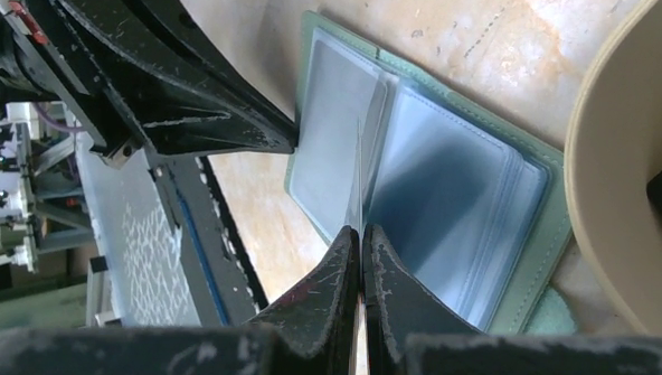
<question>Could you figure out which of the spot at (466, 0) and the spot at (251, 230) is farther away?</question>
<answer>It would be the spot at (251, 230).</answer>
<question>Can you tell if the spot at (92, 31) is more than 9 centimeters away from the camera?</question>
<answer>Yep.</answer>
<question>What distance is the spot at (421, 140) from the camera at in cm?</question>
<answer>The depth is 17.6 centimeters.</answer>
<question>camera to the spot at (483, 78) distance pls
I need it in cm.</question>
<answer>It's about 15.8 centimeters away.</answer>
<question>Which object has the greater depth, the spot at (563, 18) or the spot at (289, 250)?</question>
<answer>The spot at (289, 250) is the farther one.</answer>
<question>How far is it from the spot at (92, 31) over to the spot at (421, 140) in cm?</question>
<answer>About 15.2 centimeters.</answer>
